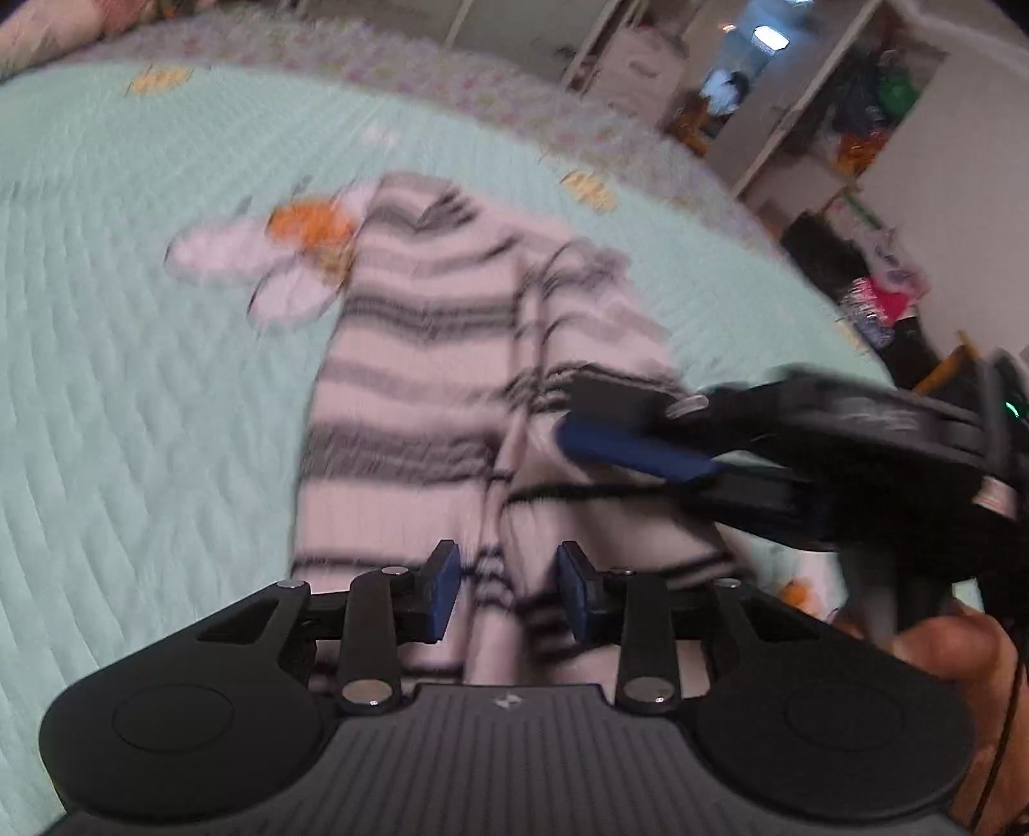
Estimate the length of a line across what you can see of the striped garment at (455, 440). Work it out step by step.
Physical size ≈ 14.5 cm
Endpoints: (312, 399), (666, 501)
Size in pixels = √((666 − 312)² + (501 − 399)²) = 368 px
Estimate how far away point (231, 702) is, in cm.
5.1
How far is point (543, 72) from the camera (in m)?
1.61
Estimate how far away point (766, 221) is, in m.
2.06
